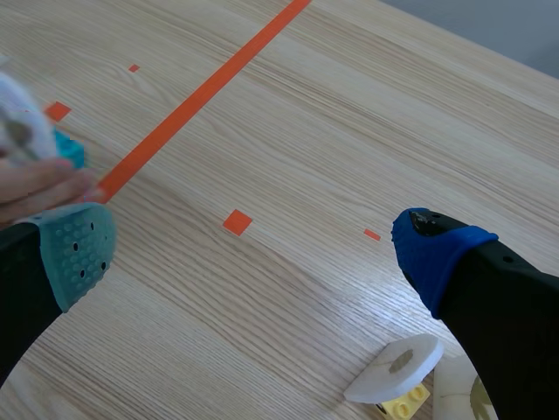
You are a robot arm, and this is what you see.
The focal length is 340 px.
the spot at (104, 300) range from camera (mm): 262
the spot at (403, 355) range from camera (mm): 215
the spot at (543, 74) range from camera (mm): 431
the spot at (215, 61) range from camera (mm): 388
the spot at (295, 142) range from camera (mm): 348
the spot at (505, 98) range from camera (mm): 407
